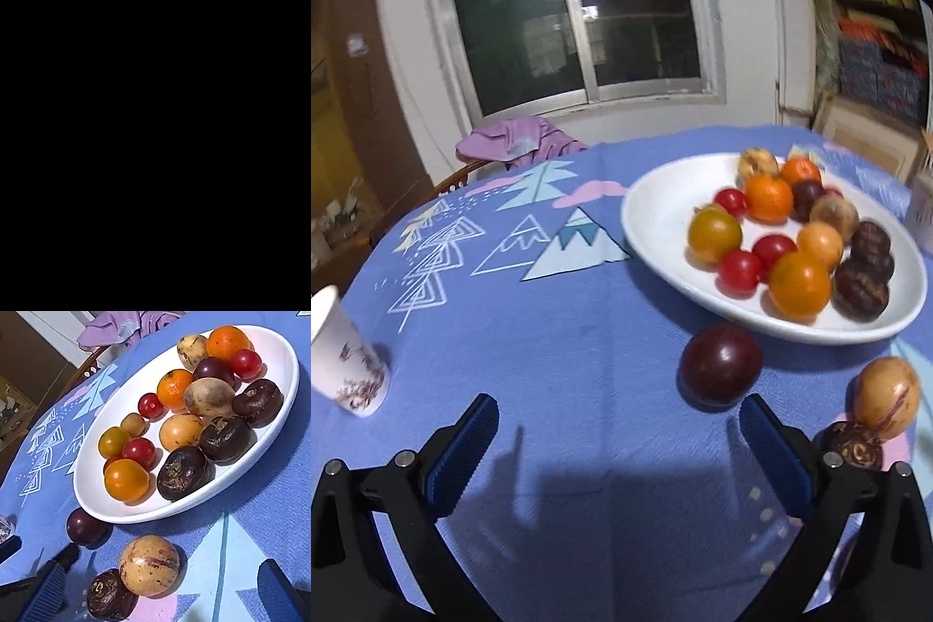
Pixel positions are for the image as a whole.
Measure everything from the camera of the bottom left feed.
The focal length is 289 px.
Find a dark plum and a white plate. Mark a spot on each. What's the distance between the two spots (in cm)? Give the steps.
Dark plum: pixel (87, 527), depth ~ 26.4 cm
White plate: pixel (273, 430), depth ~ 17.3 cm
Gap across the image ~ 16.0 cm
Depth gap = 26.4 - 17.3 = 9.1 cm
Distance = sqrt(gap across the image**2 + depth gap**2) = sqrt(16.0**2 + 9.1**2) = 18.4 cm
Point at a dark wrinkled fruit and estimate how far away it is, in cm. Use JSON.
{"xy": [109, 595], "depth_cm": 20.3}
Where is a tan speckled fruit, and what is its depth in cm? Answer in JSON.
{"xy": [150, 566], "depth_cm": 18.5}
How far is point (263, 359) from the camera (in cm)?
25.6
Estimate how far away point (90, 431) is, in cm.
35.2
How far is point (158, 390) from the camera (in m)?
0.290
